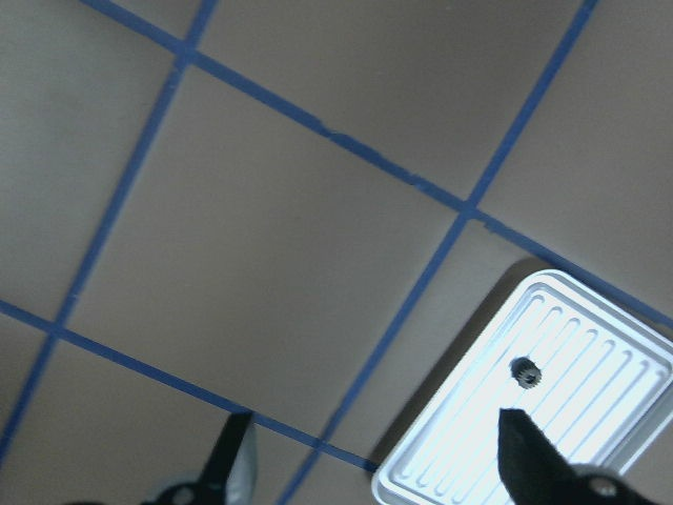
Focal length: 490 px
Is the surface at x=656, y=445 farther from the camera than the surface at x=294, y=115, or is it the other way around? The surface at x=656, y=445 lies farther out.
Distance, the surface at x=294, y=115 to the surface at x=423, y=249? About 14.3 cm, straight-line.
Camera distance of the surface at x=423, y=249? Maybe 39.0 cm.
Find the distance between the surface at x=656, y=445 and the surface at x=526, y=273. 22.1 cm
If I'm looking through this camera, how far away is the surface at x=69, y=129? The depth is 35.3 cm.
Depth reading at the surface at x=607, y=270? I'd estimate 40.3 cm.
How far into the scene is the surface at x=161, y=298, counting from the camera? Its depth is about 38.9 cm.
